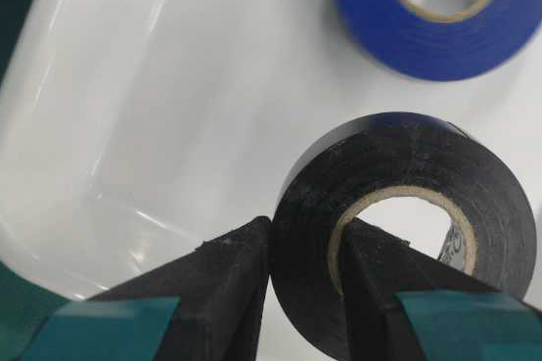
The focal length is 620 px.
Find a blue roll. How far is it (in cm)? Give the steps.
Position in the image: (427, 46)
Opposite edges: (349, 30), (534, 30)
Size in the image = 534 − 349 = 185 px
Actual size ≈ 6.2 cm
Distance = focal length × actual size / size in the image = 620 × 6.2 / 185 = 20.8 cm
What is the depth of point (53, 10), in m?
0.183
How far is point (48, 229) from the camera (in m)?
0.207
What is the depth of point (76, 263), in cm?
20.3
